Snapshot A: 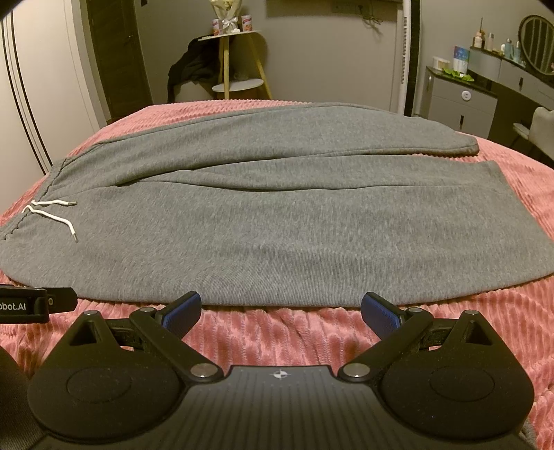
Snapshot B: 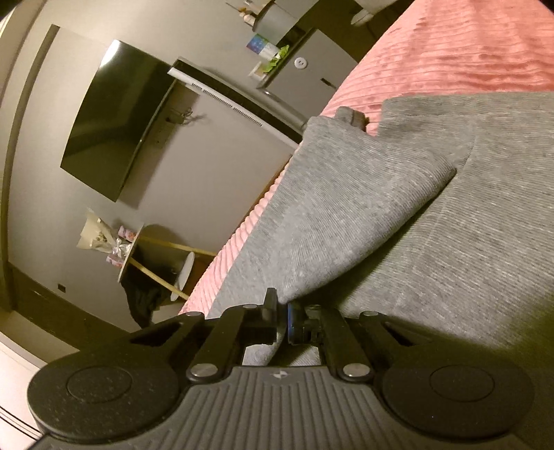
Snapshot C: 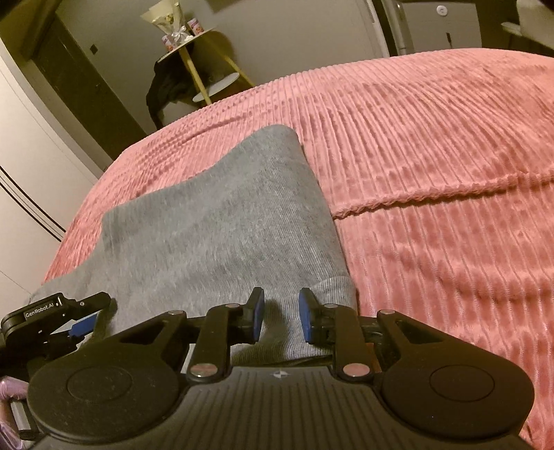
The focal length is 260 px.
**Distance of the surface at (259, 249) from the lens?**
I'd estimate 18.3 cm.

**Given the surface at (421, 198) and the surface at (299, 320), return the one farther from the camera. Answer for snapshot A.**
The surface at (421, 198) is more distant.

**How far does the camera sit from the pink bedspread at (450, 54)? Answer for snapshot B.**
Looks like 14.8 cm.

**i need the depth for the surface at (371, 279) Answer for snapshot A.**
Estimated at 26.2 cm.

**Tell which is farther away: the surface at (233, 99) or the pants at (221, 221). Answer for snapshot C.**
Farther: the surface at (233, 99)

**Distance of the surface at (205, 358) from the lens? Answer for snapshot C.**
6.2 cm, roughly.

